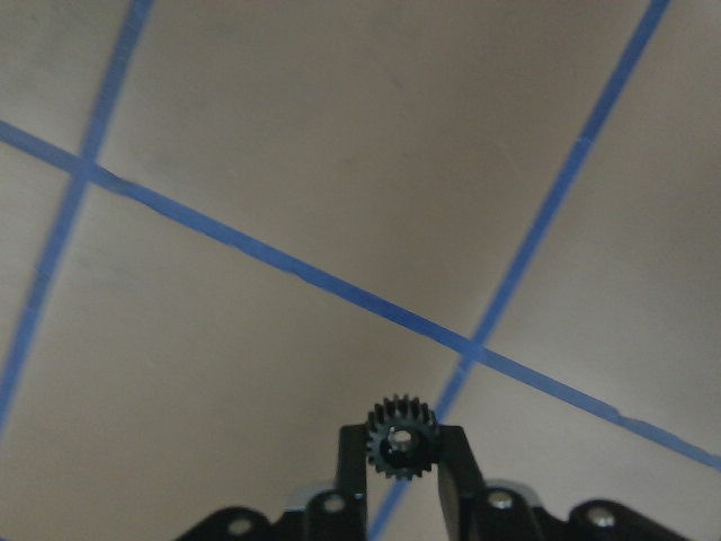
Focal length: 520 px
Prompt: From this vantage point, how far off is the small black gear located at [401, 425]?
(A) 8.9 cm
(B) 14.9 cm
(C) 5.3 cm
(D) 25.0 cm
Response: B

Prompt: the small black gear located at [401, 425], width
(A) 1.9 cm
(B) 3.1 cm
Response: A

